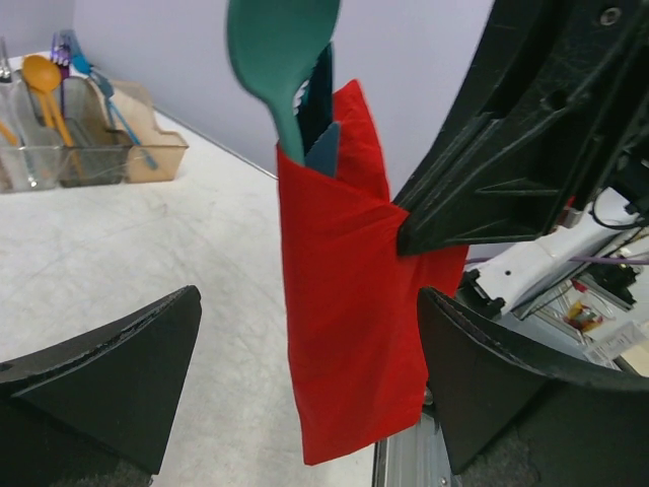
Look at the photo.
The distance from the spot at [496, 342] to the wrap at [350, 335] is 9.0 centimetres.
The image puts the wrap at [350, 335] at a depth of 17.4 centimetres.
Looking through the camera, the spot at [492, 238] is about 18.0 centimetres away.
